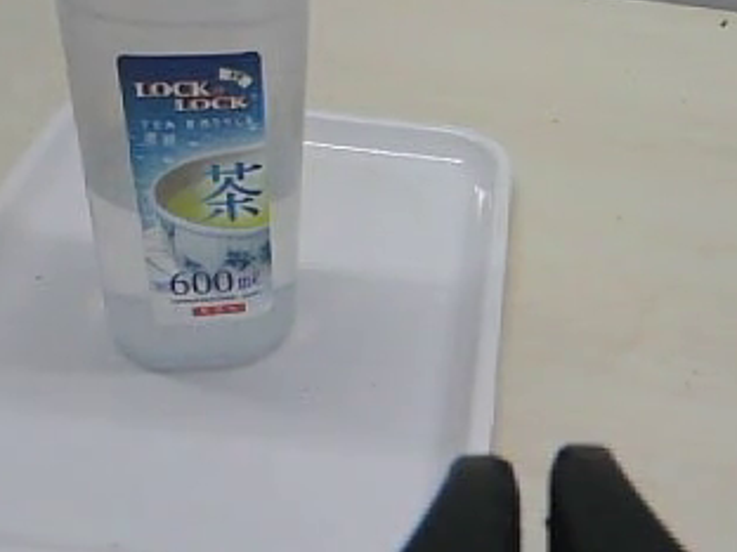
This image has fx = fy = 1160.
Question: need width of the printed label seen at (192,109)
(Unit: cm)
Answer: about 3.7 cm

